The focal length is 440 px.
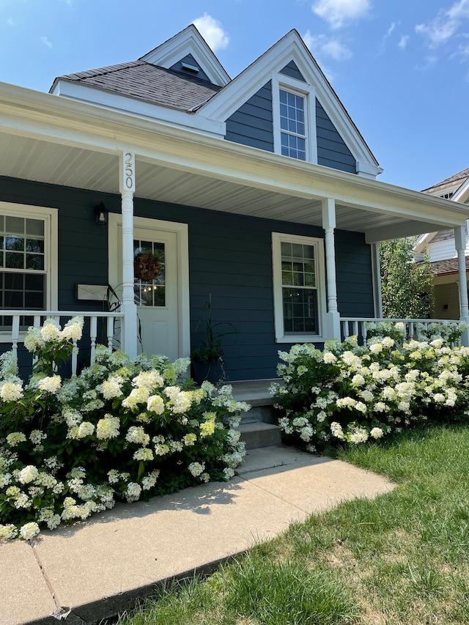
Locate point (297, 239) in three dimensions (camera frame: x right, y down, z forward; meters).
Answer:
(1.02, -1.18, 7.14)

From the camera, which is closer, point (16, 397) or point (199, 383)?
point (16, 397)

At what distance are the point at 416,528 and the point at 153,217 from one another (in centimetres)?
468

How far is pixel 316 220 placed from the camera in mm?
7031

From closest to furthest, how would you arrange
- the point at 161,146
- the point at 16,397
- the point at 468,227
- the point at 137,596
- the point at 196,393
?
the point at 137,596 < the point at 16,397 < the point at 196,393 < the point at 161,146 < the point at 468,227

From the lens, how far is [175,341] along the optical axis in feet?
19.3

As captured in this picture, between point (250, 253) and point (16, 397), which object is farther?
point (250, 253)

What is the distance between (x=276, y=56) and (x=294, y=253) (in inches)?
131

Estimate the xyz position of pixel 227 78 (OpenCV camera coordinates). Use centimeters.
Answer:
(-14, -456, 853)

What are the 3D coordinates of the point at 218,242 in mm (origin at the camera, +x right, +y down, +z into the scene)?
(-237, -1000, 6305)

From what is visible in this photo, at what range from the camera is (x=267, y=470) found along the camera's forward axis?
3.42m

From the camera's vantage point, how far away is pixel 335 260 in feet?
24.6

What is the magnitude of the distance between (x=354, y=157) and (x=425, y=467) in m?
6.45

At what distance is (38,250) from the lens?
5.11 meters

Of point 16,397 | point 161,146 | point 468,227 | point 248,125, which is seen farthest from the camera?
point 468,227

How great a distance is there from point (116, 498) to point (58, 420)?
640 mm

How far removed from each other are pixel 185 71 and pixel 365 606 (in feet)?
29.0

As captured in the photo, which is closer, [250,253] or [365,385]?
[365,385]

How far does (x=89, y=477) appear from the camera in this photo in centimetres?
280

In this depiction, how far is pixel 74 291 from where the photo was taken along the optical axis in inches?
204

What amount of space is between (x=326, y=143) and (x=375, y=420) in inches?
219

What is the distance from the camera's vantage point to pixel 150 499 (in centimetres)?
286

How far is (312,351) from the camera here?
460cm
